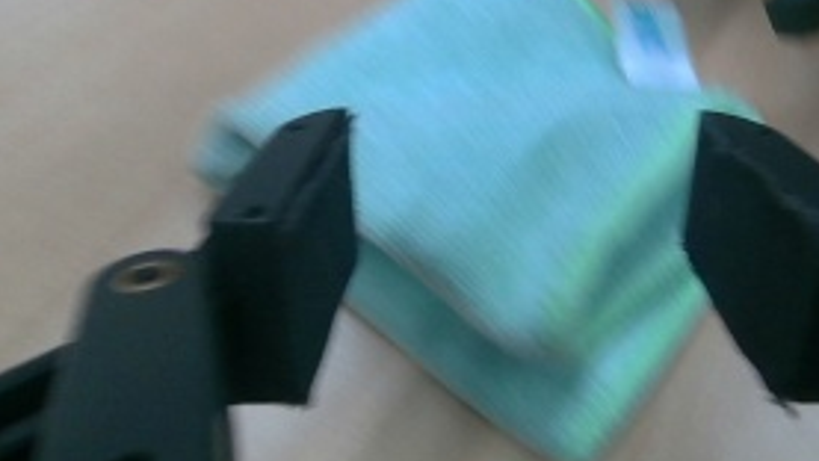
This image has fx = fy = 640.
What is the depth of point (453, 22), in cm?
20.7
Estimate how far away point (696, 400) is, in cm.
17.5
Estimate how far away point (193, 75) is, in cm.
19.8
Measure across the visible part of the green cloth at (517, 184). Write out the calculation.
Physical span ≈ 13.5 cm
Edge pixels: (330, 39), (692, 320)
Span in pixels = √((692 - 330)² + (320 - 39)²) = 458 px
